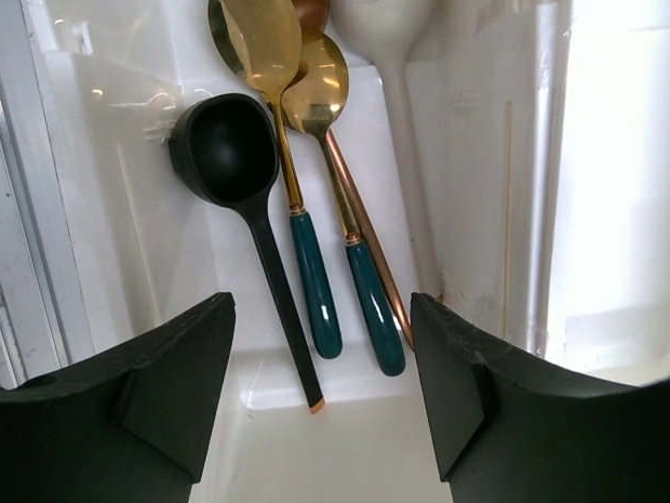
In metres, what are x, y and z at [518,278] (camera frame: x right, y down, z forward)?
(0.062, 0.009, 0.143)

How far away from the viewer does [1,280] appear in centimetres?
24.3

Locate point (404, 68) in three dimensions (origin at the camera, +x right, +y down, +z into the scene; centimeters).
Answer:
(3.2, -8.5, 19.6)

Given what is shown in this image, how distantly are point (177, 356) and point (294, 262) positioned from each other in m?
0.126

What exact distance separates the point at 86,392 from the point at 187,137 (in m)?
0.124

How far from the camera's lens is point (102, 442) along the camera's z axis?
0.067m

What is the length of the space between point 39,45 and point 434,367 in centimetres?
13.6

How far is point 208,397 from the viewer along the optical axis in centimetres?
12.0

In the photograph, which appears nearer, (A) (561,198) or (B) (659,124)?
(A) (561,198)

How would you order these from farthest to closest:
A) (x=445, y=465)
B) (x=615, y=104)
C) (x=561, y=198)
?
(x=615, y=104)
(x=561, y=198)
(x=445, y=465)

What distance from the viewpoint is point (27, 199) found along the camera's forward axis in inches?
8.98

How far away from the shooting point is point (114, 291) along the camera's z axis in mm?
132

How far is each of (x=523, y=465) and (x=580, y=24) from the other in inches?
8.41

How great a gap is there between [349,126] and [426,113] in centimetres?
3.7

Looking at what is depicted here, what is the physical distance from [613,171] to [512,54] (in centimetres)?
13.0

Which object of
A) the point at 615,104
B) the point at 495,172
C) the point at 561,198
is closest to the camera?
the point at 561,198

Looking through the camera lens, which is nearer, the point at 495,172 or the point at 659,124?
the point at 495,172

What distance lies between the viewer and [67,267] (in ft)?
0.778

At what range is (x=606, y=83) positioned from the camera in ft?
0.678

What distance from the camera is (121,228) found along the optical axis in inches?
5.25

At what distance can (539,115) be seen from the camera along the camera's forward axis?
12.1 cm

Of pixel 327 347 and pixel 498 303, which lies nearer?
pixel 498 303

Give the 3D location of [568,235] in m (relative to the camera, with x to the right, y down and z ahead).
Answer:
(0.128, -0.009, 0.229)
